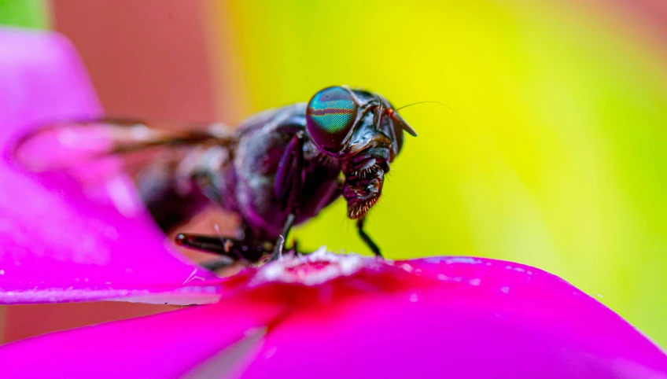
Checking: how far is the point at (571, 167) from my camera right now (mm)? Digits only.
38
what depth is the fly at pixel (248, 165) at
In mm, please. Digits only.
31
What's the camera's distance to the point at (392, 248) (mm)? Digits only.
39
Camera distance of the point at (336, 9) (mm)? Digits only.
43
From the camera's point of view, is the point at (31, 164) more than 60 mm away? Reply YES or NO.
NO
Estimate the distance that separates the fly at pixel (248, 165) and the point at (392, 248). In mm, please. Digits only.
9
